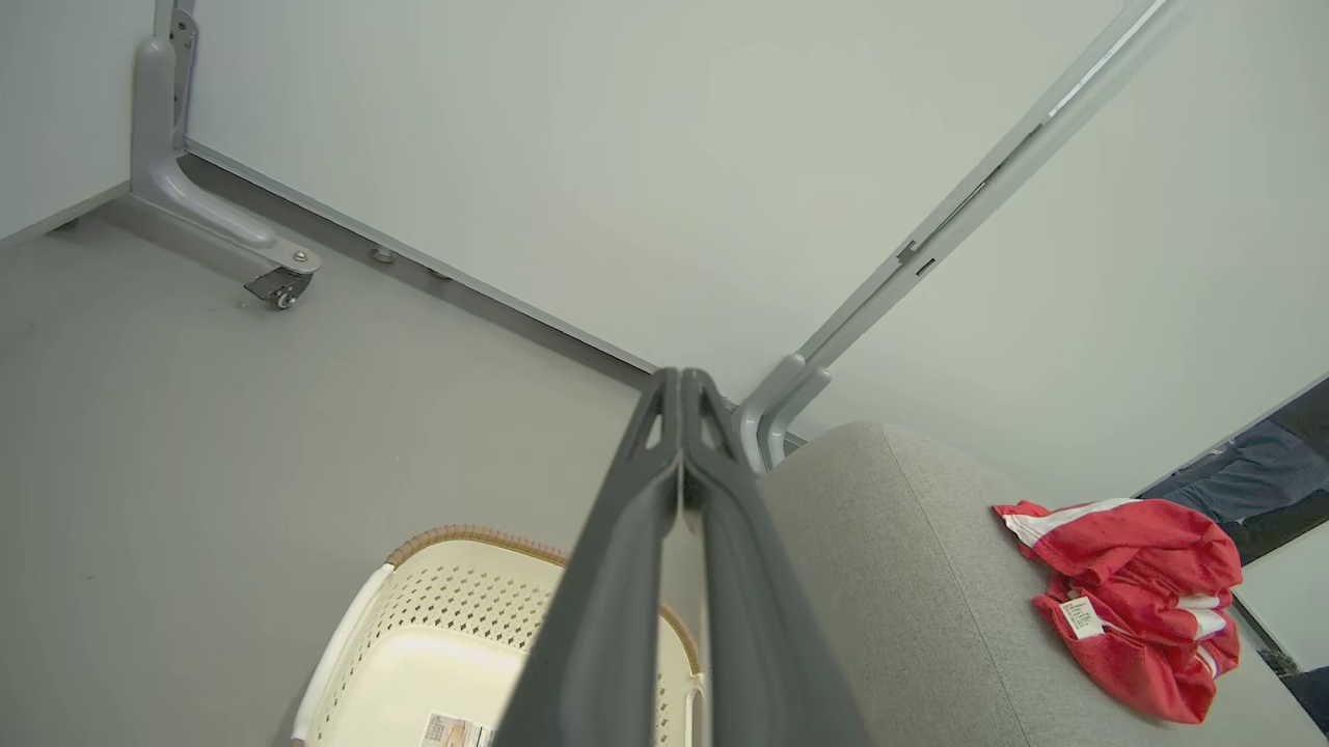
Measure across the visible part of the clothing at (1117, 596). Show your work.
True span: about 18.9 cm
Opposite edges: (1117, 500), (1117, 700)
Apparent span = 700 - 500 = 200 px
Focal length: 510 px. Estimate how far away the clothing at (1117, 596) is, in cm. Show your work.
Depth = focal length * true span / apparent span = 510 * 18.9 / 200 = 48.2 cm
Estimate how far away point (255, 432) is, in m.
0.528
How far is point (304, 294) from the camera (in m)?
0.683
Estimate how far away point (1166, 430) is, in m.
1.075
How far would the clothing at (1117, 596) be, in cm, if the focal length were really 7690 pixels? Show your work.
Depth = focal length * true span / apparent span = 7690 * 18.9 / 200 = 726.7 cm
